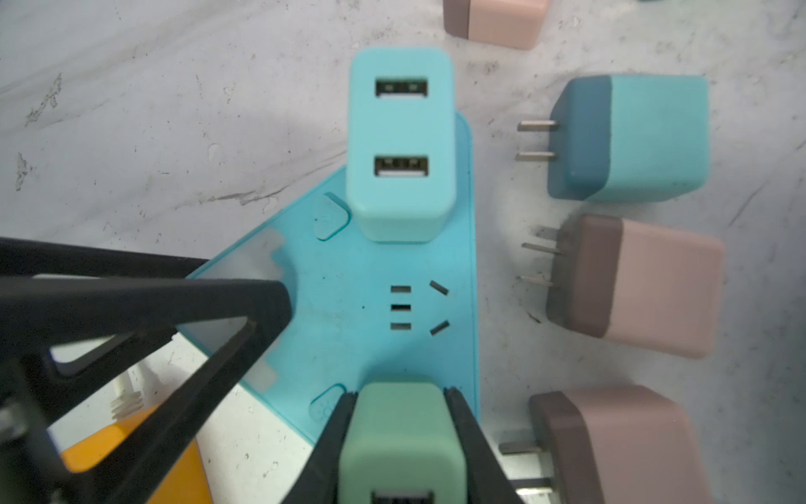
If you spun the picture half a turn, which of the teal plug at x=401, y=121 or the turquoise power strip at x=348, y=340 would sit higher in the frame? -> the turquoise power strip
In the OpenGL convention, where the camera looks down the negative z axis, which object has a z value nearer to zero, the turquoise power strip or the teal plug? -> the teal plug
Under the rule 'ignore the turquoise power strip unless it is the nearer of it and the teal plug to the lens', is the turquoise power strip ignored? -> yes
